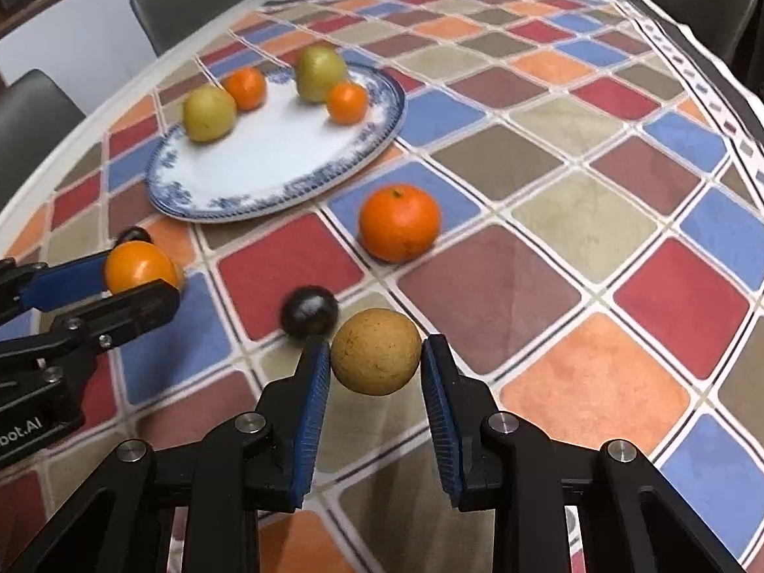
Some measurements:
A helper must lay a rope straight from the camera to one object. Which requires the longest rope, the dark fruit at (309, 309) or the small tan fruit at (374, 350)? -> the dark fruit
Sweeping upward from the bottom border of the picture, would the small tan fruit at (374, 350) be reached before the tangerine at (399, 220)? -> yes
